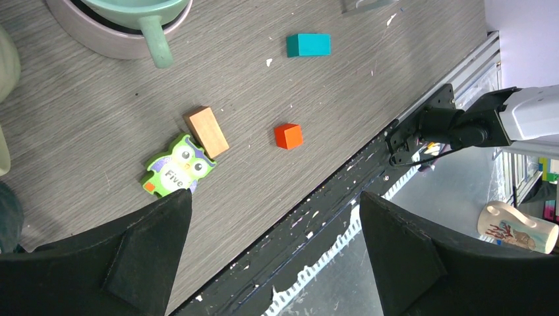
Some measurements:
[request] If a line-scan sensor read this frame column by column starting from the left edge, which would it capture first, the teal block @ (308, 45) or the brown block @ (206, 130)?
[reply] the brown block
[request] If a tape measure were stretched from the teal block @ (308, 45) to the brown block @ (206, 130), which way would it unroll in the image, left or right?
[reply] left
